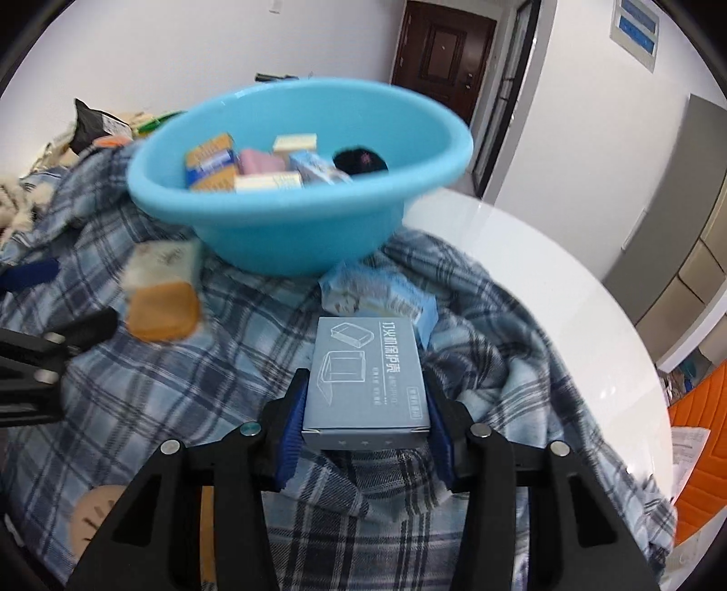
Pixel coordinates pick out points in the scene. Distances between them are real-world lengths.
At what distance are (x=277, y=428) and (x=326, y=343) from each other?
5.3 cm

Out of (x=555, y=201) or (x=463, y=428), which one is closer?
(x=463, y=428)

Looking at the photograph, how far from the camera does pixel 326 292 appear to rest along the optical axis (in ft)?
0.628

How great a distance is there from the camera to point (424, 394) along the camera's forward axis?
0.343ft

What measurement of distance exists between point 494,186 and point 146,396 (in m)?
1.767

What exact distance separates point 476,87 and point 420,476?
3988 mm

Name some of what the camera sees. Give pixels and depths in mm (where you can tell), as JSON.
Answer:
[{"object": "grey-blue box", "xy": [366, 378], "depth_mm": 112}, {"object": "blue basin", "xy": [290, 227]}]

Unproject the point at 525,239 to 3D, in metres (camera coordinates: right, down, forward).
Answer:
(0.261, -0.104, 0.384)

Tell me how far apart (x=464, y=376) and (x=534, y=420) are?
0.050 meters

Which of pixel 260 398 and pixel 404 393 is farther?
pixel 260 398

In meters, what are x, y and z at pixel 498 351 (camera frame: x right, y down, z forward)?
(0.089, 0.030, 0.164)

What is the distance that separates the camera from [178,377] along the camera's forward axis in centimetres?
15.3

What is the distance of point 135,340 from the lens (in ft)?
0.563

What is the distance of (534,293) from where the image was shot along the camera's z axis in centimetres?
30.0

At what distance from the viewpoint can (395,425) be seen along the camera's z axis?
0.096 meters

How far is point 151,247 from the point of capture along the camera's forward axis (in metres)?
0.216

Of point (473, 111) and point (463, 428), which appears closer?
point (463, 428)

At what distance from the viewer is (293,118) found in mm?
320
